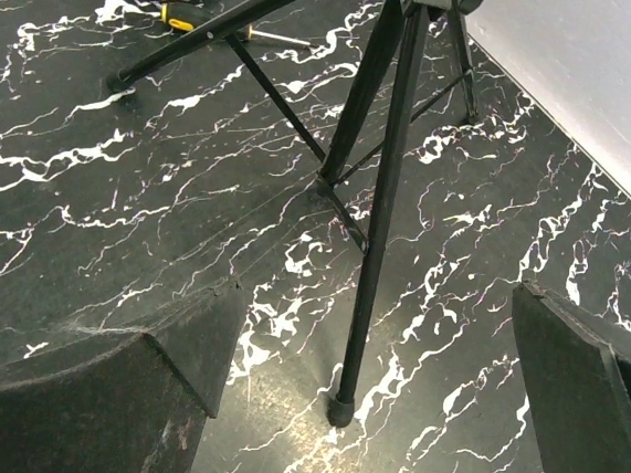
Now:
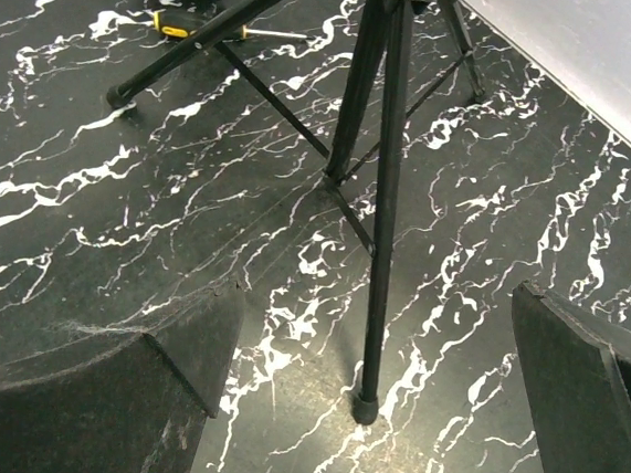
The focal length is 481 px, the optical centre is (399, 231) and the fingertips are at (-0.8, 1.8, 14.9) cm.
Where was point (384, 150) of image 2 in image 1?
[388, 150]
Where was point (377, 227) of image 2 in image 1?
[372, 227]
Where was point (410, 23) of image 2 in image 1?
[425, 29]
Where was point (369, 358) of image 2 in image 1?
[350, 359]
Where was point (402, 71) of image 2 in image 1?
[412, 76]
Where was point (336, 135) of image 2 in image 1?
[335, 138]
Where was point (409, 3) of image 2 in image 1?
[425, 10]
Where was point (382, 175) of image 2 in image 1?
[384, 173]
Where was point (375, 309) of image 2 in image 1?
[361, 309]
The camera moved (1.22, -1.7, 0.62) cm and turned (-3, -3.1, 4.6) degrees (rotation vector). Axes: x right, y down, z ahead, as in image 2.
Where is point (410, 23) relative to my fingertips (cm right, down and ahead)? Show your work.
Same point in image 1: (425, 29)
Lens distortion: small
Without the rotation = (425, 29) rotated by (3, 3.1, -4.6) degrees = (434, -5)
Disparity in y = -5 - 23 = -28 px
Pixels from centre = -5 - 231 = -236 px
Depth = (focal length * move down - pixels from centre * move ahead) / disparity = (481 * (-1.7) - (-236) * 0.62) / (-28) = (-817.7 - (-146.32)) / (-28) = -671.38 / (-28) = 24.0 cm
Right of the camera = (x - centre x) * depth / focal length = (410 - 399) * 24.0 / 481 = 0.5 cm
Down from the camera = (y - centre y) * depth / focal length = (23 - 231) * 24.0 / 481 = -10.4 cm
From the fingertips = (right, down, depth) - fingertips = (0.5, -10.4, 24.0) - (-0.8, 1.8, 14.9) = (1.3, -12.2, 9.1) cm
If I closed now, would that point be between the fingertips? no
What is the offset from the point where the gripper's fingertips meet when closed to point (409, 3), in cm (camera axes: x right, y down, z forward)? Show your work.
Same point in image 1: (425, 10)
Lens distortion: small
Without the rotation = (425, 10) rotated by (3, 3.1, -4.6) degrees = (433, -25)
Disparity in y = -25 - 3 = -28 px
Pixels from centre = -25 - 231 = -256 px
Depth = (focal length * move down - pixels from centre * move ahead) / disparity = (481 * (-1.7) - (-256) * 0.62) / (-28) = (-817.7 - (-158.72)) / (-28) = -658.98 / (-28) = 23.5 cm
Right of the camera = (x - centre x) * depth / focal length = (409 - 399) * 23.5 / 481 = 0.5 cm
Down from the camera = (y - centre y) * depth / focal length = (3 - 231) * 23.5 / 481 = -11.1 cm
From the fingertips = (right, down, depth) - fingertips = (0.5, -11.1, 23.5) - (-0.8, 1.8, 14.9) = (1.3, -12.9, 8.6) cm
If I closed now, would that point be between the fingertips? no
